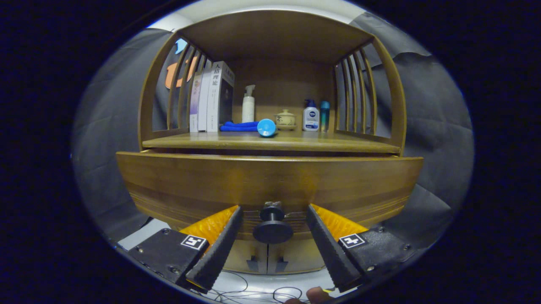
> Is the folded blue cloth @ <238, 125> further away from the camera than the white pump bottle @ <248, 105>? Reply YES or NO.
NO.
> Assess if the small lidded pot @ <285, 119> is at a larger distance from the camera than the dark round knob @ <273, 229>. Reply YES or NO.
YES.
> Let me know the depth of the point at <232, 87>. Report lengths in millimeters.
Approximately 455 mm.
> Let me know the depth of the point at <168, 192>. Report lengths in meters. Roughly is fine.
Approximately 0.14 m.
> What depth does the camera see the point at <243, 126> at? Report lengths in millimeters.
Approximately 375 mm.
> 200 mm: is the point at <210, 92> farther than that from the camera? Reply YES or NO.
YES.
